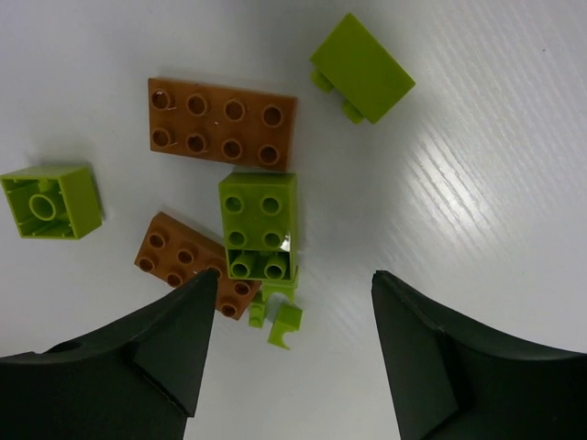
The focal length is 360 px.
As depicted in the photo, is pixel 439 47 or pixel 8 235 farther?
pixel 8 235

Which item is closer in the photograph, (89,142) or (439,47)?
(439,47)

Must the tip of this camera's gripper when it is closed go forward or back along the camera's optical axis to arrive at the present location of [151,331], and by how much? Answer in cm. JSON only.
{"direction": "back", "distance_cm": 6.5}

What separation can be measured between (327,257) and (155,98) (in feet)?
0.351

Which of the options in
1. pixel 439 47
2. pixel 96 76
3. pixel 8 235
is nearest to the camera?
pixel 439 47

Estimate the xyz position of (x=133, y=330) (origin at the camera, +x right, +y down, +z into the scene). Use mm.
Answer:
(-39, 25, 84)

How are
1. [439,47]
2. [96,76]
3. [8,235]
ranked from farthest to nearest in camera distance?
[8,235]
[96,76]
[439,47]

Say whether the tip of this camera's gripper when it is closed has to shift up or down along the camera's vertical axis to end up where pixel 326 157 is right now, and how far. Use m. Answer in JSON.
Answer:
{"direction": "up", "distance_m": 0.052}

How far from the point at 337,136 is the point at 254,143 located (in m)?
0.036

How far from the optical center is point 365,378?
8.26 inches

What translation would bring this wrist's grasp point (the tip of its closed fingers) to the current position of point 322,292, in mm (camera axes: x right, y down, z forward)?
(15, 15, 42)

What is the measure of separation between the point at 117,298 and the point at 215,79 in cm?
13.9

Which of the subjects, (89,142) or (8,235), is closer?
(89,142)

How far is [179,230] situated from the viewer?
0.179 m

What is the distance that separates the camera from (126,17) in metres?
0.150

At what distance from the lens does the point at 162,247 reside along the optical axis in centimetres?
17.9

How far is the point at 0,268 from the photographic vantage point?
0.701 feet

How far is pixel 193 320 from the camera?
0.112m

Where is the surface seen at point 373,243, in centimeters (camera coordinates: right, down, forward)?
(3.6, 0.9, 17.6)

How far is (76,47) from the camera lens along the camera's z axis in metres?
0.158

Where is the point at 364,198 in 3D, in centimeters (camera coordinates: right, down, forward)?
(3.0, -1.2, 16.8)

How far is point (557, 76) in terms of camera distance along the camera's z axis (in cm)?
13.8

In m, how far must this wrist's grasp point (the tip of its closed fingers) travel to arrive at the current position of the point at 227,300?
0.055

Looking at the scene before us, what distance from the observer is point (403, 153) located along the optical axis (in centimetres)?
15.7

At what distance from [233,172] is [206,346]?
0.259ft

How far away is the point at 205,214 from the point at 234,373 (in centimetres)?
10.6

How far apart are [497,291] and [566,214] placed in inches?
1.85
